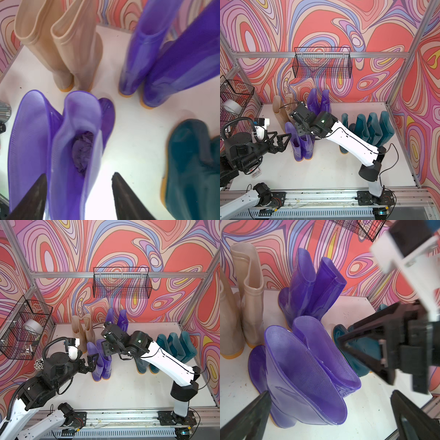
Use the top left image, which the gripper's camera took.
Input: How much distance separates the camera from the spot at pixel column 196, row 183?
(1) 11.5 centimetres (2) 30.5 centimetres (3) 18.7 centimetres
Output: (2) 30.5 centimetres
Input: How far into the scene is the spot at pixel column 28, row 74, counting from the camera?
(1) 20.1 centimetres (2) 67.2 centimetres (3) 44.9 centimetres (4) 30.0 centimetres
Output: (3) 44.9 centimetres
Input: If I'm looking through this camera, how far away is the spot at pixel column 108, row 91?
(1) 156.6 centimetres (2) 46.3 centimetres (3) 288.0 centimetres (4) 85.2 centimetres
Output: (2) 46.3 centimetres
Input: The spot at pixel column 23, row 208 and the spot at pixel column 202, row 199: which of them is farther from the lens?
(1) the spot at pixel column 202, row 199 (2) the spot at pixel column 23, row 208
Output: (1) the spot at pixel column 202, row 199
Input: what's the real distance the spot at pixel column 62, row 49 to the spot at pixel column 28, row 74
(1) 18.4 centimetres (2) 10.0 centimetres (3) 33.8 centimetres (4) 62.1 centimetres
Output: (3) 33.8 centimetres
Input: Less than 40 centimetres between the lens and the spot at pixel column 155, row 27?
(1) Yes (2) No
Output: (1) Yes
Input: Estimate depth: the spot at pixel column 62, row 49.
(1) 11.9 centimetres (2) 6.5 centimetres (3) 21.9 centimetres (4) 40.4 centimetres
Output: (3) 21.9 centimetres
